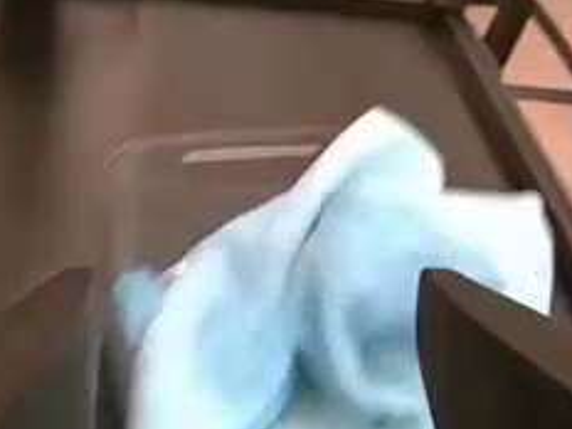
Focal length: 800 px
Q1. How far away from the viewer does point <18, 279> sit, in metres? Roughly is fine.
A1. 0.43 metres

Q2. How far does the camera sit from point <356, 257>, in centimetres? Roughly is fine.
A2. 26 centimetres

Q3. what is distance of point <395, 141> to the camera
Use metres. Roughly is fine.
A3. 0.30 metres

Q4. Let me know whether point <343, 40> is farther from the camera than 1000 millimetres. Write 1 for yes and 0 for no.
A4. 0

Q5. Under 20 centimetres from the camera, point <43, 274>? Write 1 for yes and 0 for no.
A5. 0

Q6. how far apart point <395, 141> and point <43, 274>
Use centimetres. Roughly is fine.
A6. 23 centimetres

